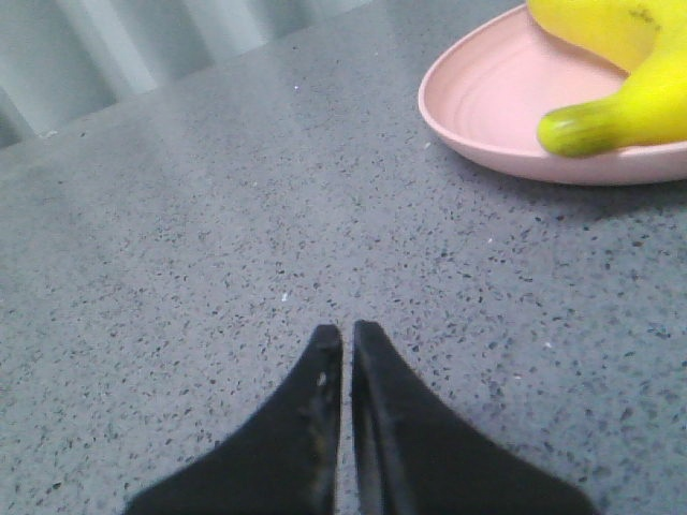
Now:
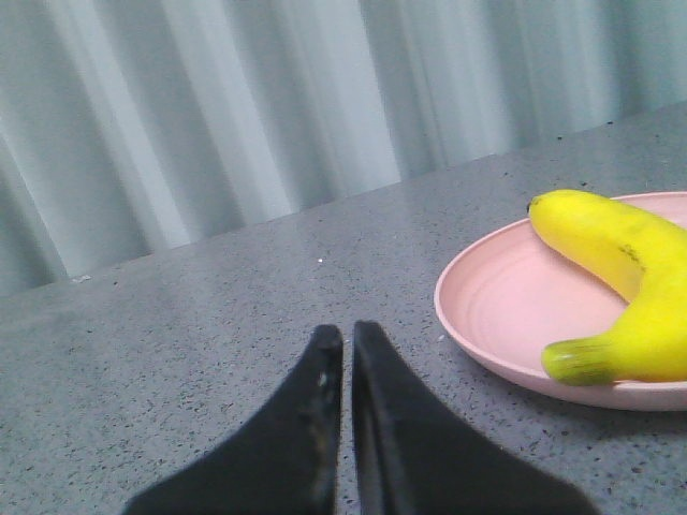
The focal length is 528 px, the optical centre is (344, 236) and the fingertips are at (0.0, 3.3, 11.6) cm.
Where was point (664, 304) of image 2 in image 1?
[683, 56]
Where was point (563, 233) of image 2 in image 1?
[564, 10]
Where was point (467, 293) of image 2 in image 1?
[455, 95]
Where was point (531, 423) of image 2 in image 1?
[523, 213]
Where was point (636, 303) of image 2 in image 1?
[647, 61]
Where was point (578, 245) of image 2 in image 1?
[581, 21]
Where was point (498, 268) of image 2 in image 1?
[489, 65]
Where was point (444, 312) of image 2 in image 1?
[430, 112]
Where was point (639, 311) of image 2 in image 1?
[652, 68]
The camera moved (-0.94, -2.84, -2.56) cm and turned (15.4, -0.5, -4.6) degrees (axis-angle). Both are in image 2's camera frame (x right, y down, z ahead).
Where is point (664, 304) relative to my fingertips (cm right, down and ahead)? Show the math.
Match in image 1: (683, 56)
Lens distortion: small
With the camera's turn undone = (683, 56) rotated by (-15.4, 0.5, 4.6) degrees = (681, 230)
Shift in y = 230 - 304 = -74 px
Pixels from centre = 230 - 236 = -6 px
Depth = (focal length × move down - pixels from centre × move ahead) / shift = (528 × (-2.84) - (-6) × (-2.56)) / (-74) = (-1499.52 - 15.36) / (-74) = -1514.88 / (-74) = 20.5 cm
Right of the camera = (x - centre x) × depth / focal length = (664 - 344) × 20.5 / 528 = 12.4 cm
Down from the camera = (y - centre y) × depth / focal length = (304 - 236) × 20.5 / 528 = 2.6 cm
Offset = (right, down, depth) - fingertips = (12.4, 2.6, 20.5) - (0.0, 3.3, 11.6) = (12.4, -0.7, 8.9) cm
Would the fingertips close on that exact spot? no
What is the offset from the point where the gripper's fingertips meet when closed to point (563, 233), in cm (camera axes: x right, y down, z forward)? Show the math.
Match in image 1: (564, 10)
Lens distortion: small
With the camera's turn undone = (564, 10) rotated by (-15.4, 0.5, 4.6) degrees = (565, 180)
Shift in y = 180 - 233 = -53 px
Pixels from centre = 180 - 236 = -56 px
Depth = (focal length × move down - pixels from centre × move ahead) / shift = (528 × (-2.84) - (-56) × (-2.56)) / (-53) = (-1499.52 - 143.36) / (-53) = -1642.88 / (-53) = 31.0 cm
Right of the camera = (x - centre x) × depth / focal length = (563 - 344) × 31.0 / 528 = 12.9 cm
Down from the camera = (y - centre y) × depth / focal length = (233 - 236) × 31.0 / 528 = -0.2 cm
Offset = (right, down, depth) - fingertips = (12.9, -0.2, 31.0) - (0.0, 3.3, 11.6) = (12.9, -3.5, 19.4) cm
Would the fingertips close on that exact spot? no
